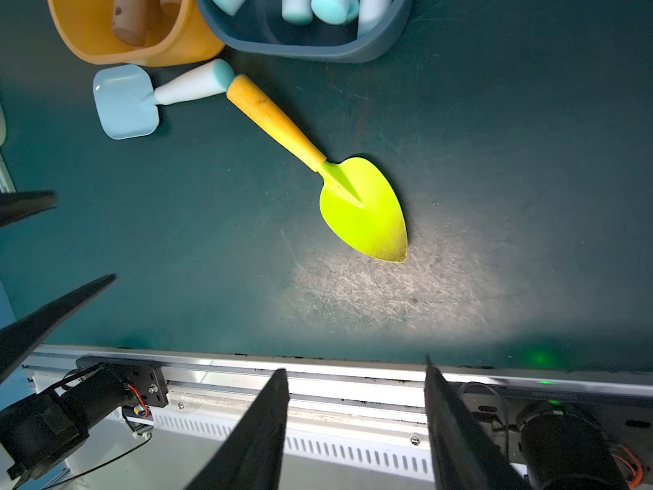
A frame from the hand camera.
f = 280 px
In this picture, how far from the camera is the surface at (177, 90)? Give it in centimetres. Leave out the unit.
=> 28.6
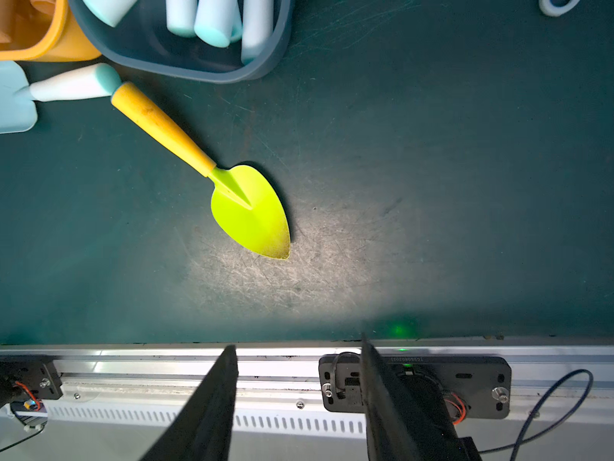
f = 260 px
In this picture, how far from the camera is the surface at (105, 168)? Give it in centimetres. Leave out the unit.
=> 27.6
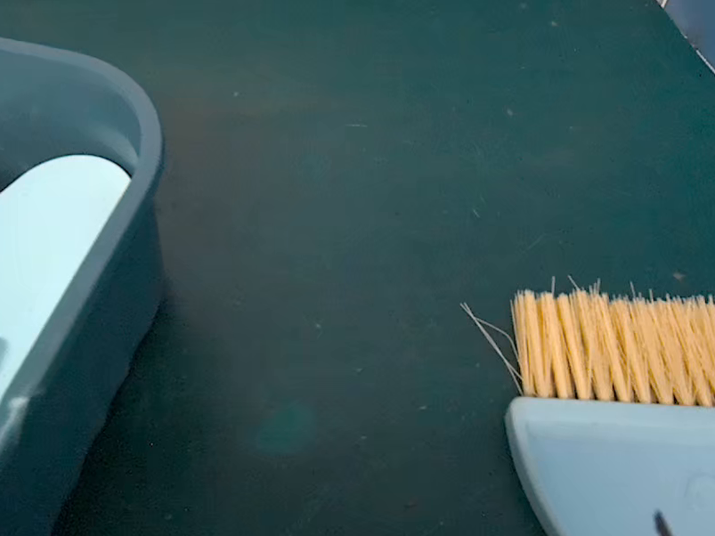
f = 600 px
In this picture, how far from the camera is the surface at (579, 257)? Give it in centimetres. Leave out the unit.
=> 24.1
